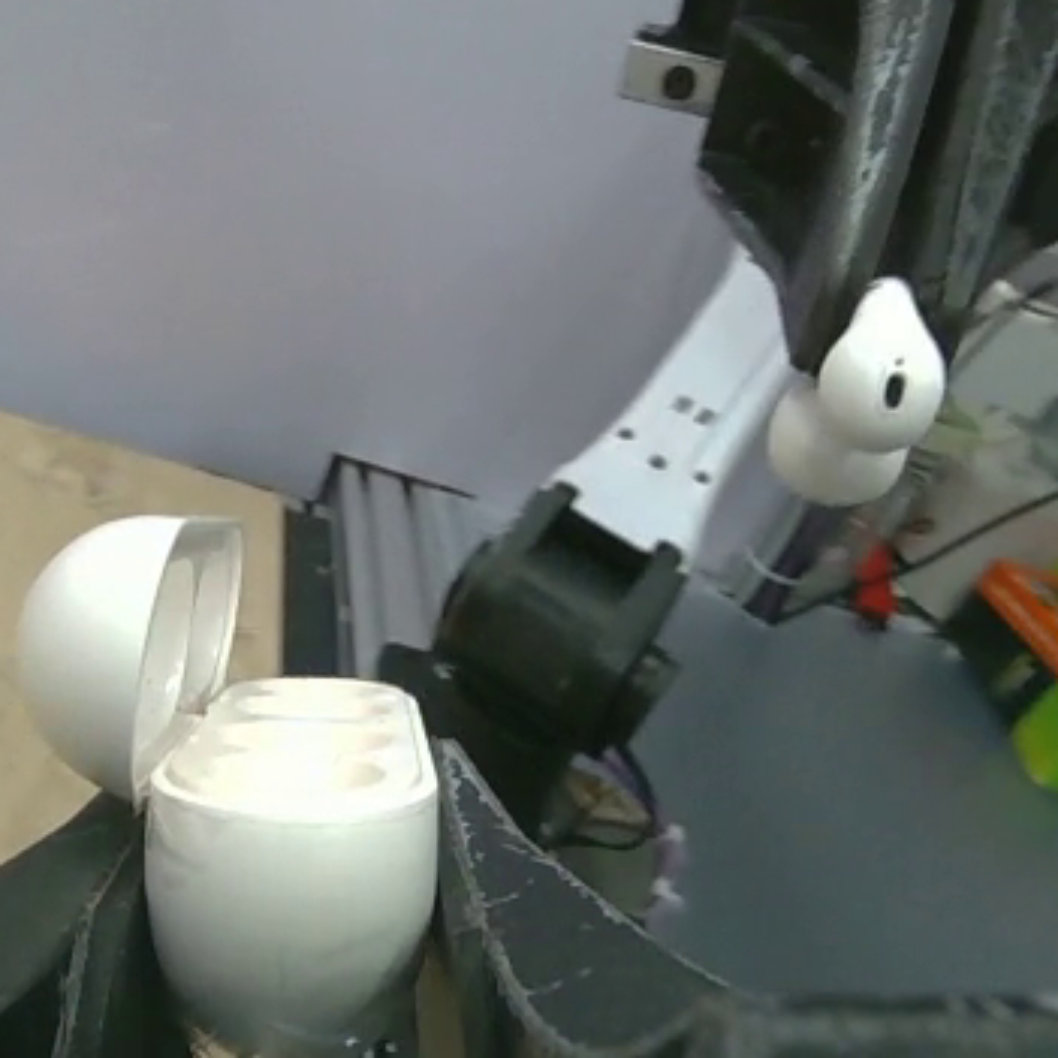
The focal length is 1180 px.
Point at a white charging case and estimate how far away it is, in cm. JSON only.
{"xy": [284, 791], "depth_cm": 9.0}
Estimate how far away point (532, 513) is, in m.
0.449
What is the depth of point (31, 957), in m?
0.077
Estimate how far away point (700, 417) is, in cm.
46.8
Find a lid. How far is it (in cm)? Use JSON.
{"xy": [131, 610], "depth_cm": 9.1}
